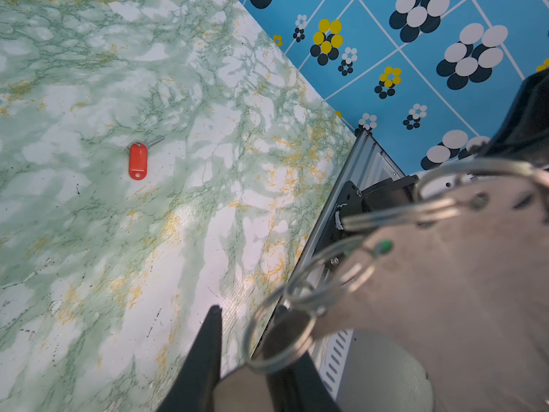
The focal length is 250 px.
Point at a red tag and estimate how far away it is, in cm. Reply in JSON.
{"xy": [138, 160], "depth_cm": 32.3}
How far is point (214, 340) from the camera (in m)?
0.073
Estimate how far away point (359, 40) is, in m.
0.590
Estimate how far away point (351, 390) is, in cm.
35.4
